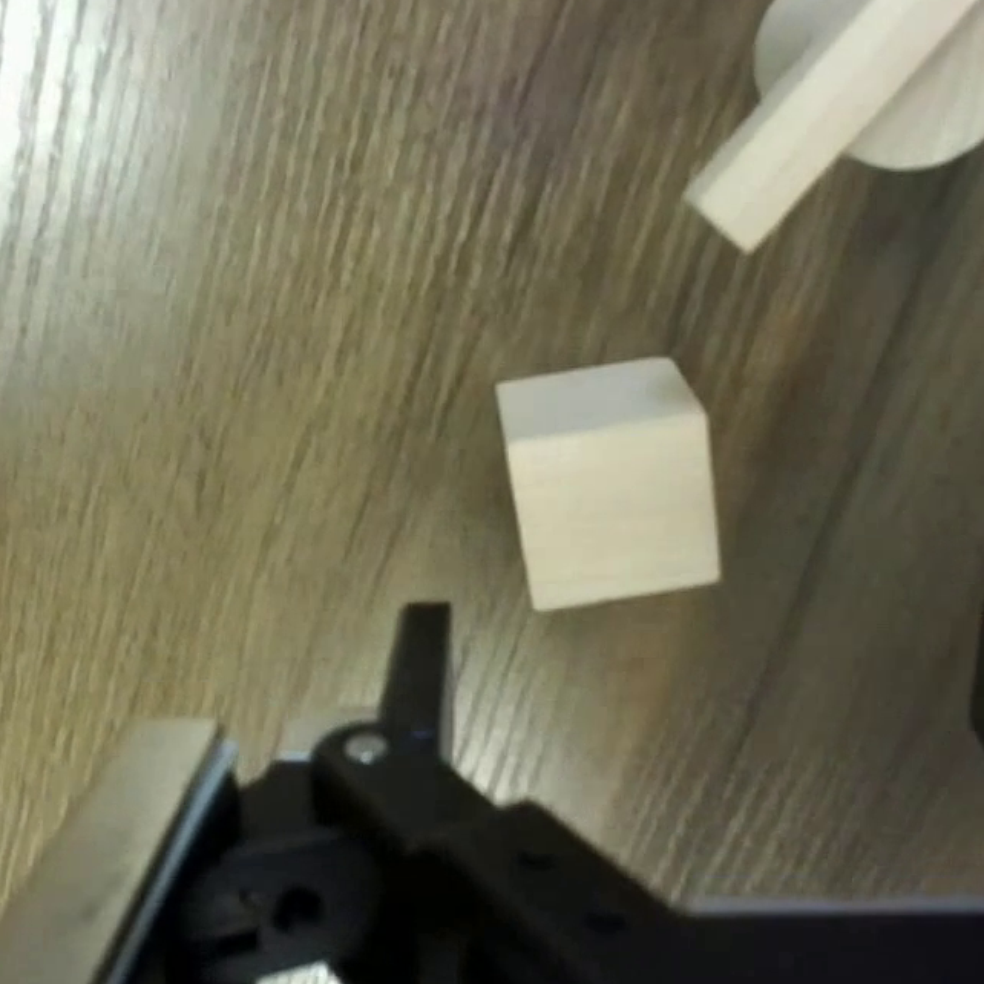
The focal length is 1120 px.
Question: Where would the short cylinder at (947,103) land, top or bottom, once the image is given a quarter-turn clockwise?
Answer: bottom

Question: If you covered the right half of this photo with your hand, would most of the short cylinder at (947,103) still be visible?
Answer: no

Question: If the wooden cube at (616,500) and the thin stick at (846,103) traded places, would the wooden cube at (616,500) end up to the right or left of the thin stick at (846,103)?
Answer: right

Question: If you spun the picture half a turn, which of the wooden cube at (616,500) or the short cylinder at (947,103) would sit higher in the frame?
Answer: the wooden cube

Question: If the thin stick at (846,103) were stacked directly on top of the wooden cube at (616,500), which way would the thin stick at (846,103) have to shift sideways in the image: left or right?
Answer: left

